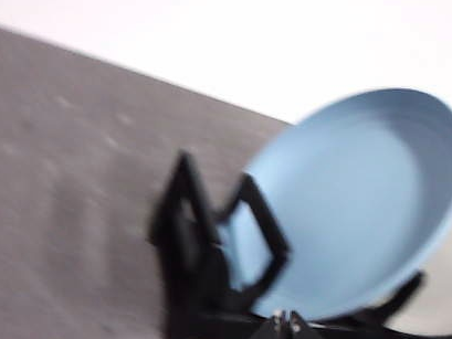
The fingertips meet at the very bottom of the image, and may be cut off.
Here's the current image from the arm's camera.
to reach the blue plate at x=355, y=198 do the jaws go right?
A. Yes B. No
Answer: A
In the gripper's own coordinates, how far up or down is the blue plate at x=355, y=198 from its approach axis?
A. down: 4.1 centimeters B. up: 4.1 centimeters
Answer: A
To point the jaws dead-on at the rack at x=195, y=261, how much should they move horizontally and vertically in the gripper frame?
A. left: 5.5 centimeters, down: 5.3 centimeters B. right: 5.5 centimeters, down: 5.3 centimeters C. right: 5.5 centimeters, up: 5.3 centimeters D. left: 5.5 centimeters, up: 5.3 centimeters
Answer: A
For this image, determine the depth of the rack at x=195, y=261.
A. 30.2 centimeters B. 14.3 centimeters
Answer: A
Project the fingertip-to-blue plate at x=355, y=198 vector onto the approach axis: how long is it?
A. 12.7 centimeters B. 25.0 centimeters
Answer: B
